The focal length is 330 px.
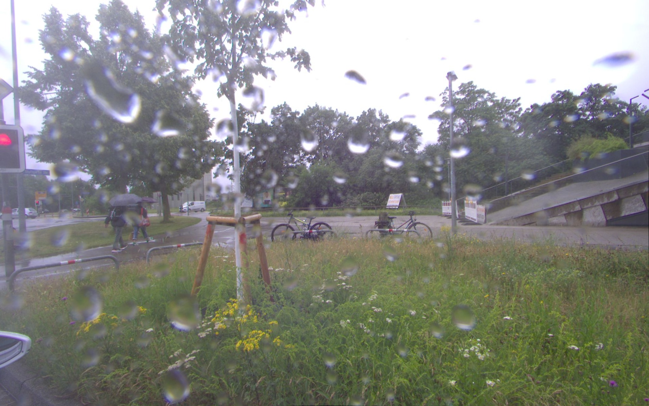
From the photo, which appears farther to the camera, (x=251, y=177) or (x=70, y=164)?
(x=251, y=177)

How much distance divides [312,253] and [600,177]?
1289cm

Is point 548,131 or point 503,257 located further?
point 548,131

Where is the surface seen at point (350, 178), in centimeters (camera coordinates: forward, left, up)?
(4624, -352, 405)

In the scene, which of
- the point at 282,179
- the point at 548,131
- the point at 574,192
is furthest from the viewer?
the point at 282,179

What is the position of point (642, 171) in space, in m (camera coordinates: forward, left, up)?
(14.25, -13.64, 1.57)

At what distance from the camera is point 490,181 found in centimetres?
3783

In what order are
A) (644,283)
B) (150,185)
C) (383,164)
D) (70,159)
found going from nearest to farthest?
(644,283), (70,159), (150,185), (383,164)

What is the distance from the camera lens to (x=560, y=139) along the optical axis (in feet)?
116

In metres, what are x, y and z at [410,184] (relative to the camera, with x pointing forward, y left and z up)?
(41.07, -10.63, 2.96)

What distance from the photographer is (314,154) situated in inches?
2556

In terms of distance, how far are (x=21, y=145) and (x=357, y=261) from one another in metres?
7.62

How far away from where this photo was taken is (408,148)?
47.8 meters

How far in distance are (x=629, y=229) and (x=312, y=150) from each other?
60899mm

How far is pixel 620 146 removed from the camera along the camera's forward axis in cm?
1464

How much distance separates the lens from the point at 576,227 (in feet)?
43.5

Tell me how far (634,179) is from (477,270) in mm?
12680

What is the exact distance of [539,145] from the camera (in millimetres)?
35232

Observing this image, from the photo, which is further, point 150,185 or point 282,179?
point 282,179

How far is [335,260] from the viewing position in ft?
20.3

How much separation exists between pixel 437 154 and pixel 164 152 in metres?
35.2

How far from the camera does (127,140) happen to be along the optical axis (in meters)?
14.7

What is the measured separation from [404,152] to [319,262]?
4471 centimetres
